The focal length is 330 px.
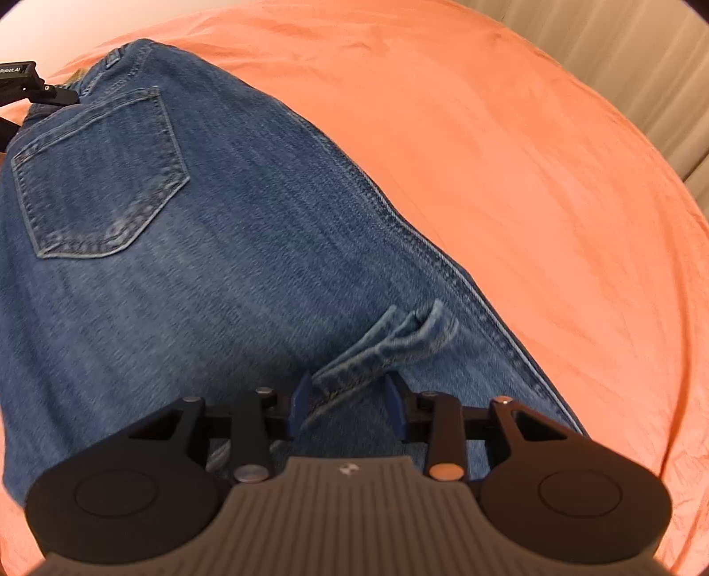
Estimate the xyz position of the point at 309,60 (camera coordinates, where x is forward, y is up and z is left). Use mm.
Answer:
(268, 243, 40)

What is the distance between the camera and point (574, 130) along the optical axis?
329mm

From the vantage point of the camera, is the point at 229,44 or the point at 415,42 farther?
the point at 415,42

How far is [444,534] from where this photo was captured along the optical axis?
4.3 centimetres

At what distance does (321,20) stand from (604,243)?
428 millimetres

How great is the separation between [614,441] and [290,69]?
0.42m

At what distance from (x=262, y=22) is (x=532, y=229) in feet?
1.28

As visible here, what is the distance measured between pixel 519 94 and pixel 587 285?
28.5cm

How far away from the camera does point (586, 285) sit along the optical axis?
222 mm

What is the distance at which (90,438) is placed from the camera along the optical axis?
0.11 m

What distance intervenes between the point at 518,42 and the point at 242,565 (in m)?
0.84

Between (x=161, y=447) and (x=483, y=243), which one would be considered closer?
(x=161, y=447)

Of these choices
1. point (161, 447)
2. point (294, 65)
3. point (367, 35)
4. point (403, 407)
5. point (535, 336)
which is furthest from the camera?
point (367, 35)

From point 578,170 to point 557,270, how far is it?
0.17 m

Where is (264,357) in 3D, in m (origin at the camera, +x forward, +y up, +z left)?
(0.148, -0.026, 0.039)

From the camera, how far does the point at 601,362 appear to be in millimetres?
196

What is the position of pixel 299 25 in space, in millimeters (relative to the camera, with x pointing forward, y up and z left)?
(301, 343, 61)

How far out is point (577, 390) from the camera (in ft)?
0.60

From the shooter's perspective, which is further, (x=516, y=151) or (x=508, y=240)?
(x=516, y=151)

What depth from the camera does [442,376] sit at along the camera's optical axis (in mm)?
141

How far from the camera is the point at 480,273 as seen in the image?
0.671 ft

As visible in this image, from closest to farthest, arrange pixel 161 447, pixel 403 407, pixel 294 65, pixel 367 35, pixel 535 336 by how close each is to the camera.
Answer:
1. pixel 161 447
2. pixel 403 407
3. pixel 535 336
4. pixel 294 65
5. pixel 367 35

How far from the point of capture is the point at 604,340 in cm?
20.4
